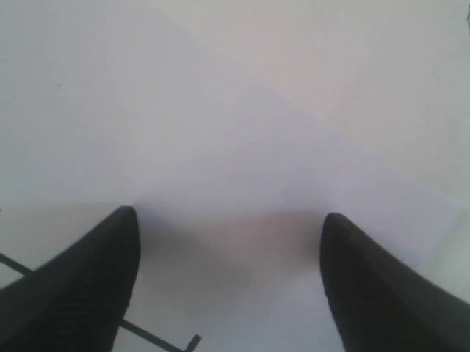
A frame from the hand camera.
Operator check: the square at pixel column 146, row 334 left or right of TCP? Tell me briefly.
I'd say left.
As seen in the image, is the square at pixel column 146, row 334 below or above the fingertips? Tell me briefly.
In the image, the square at pixel column 146, row 334 is below the fingertips.
